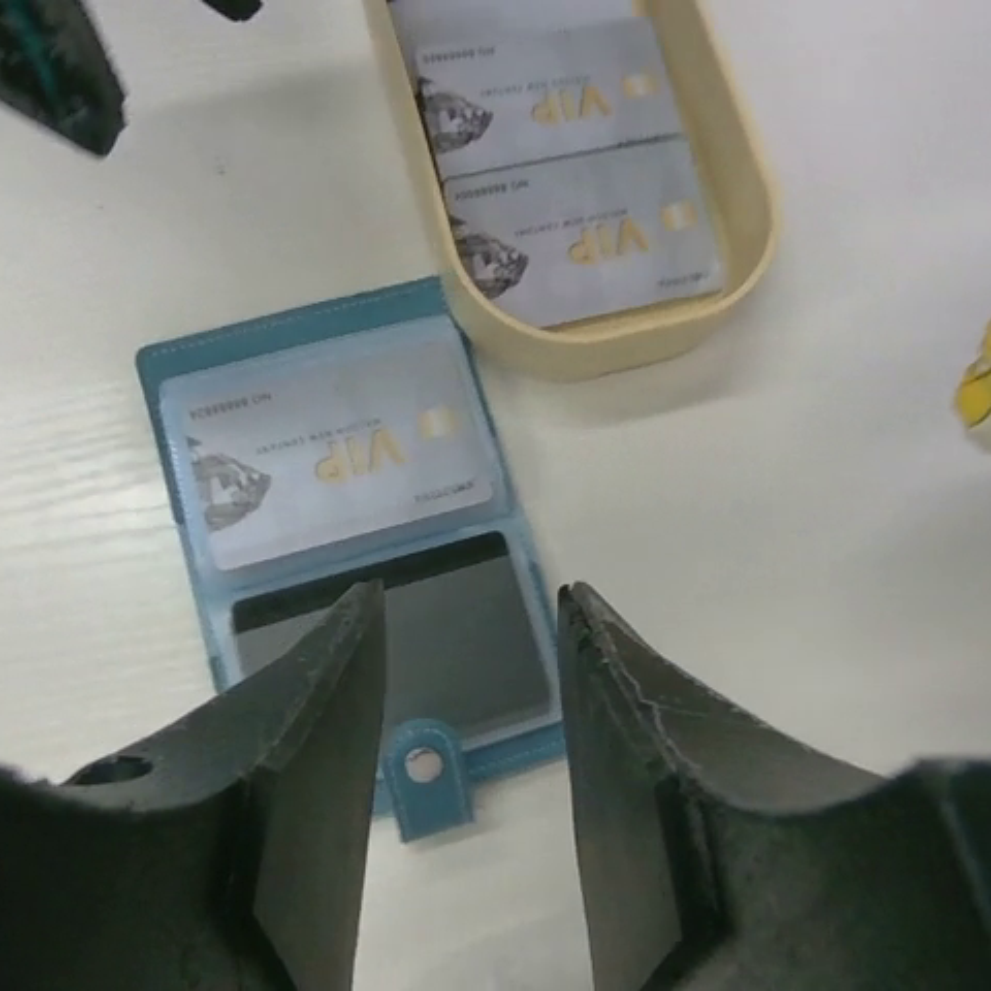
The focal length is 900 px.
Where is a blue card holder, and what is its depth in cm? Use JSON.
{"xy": [339, 486], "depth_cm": 27.1}
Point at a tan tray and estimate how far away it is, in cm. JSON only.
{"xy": [614, 341], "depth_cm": 25.8}
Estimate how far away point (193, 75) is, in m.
0.31
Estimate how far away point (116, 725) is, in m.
0.26
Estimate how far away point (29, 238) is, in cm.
29.5
